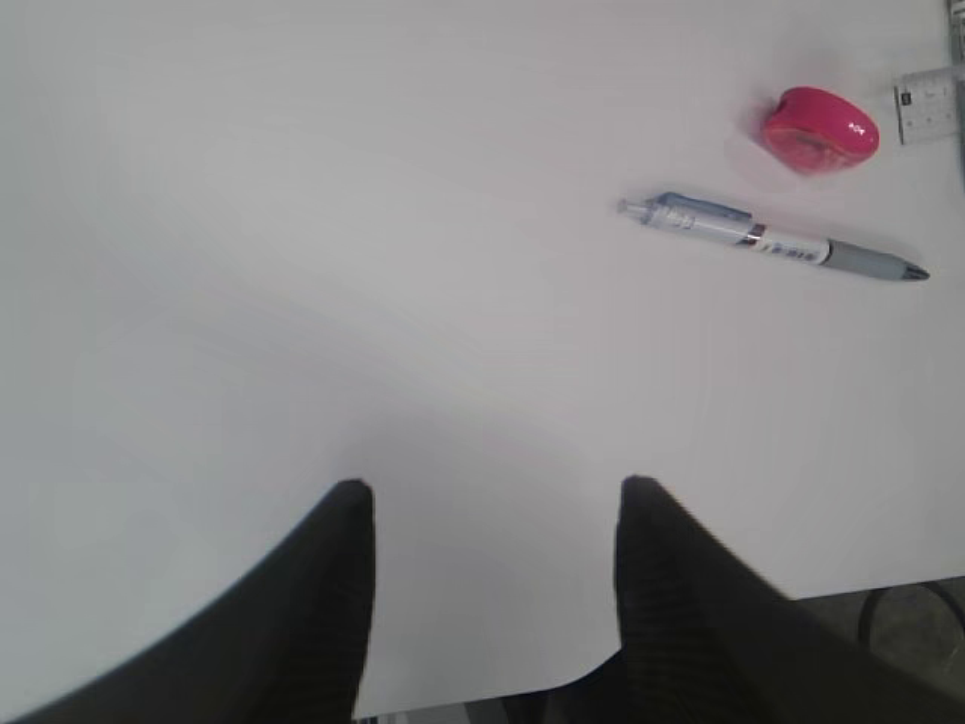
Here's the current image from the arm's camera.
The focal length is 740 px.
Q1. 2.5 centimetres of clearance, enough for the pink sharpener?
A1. No

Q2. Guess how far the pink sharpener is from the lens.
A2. Around 29.2 centimetres

